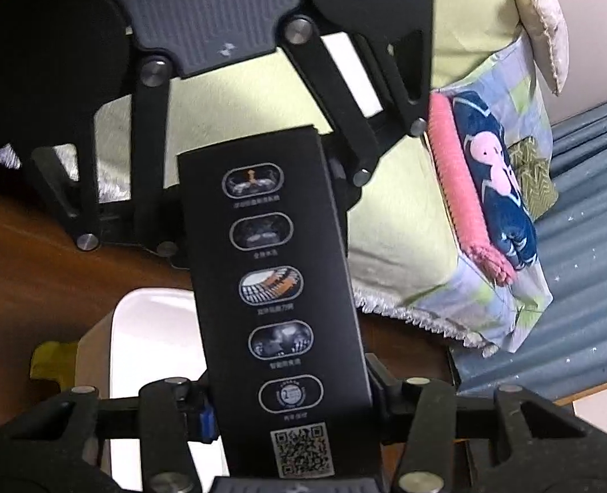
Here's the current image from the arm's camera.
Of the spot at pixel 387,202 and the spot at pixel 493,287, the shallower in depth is the spot at pixel 387,202.
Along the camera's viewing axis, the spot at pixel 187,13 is 8 centimeters out.
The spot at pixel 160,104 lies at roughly 9 centimeters from the camera.
